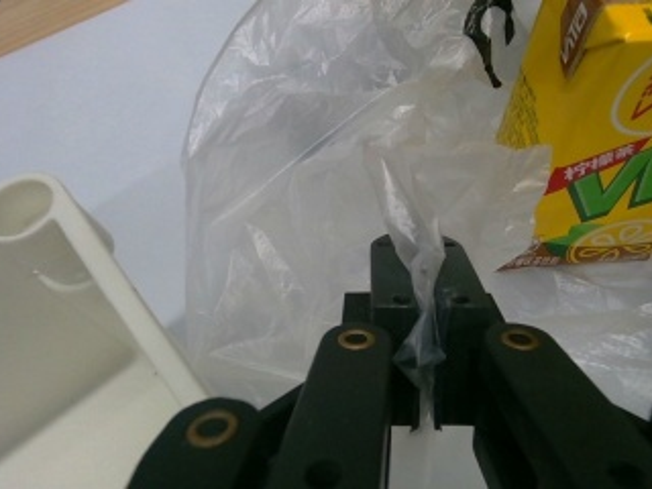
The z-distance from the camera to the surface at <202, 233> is 18.7 cm.
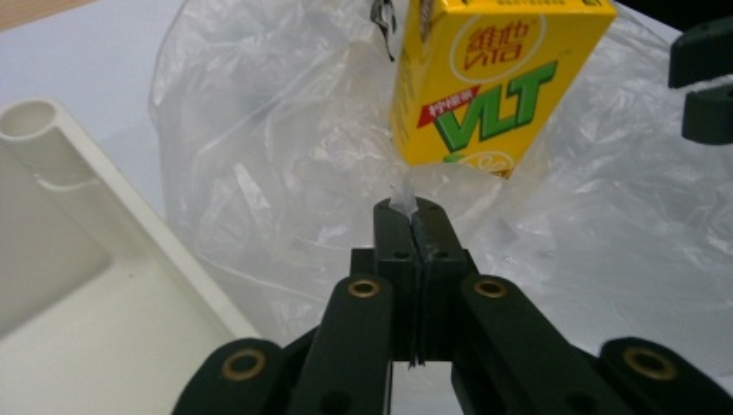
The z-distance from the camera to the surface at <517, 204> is 19.9 cm.
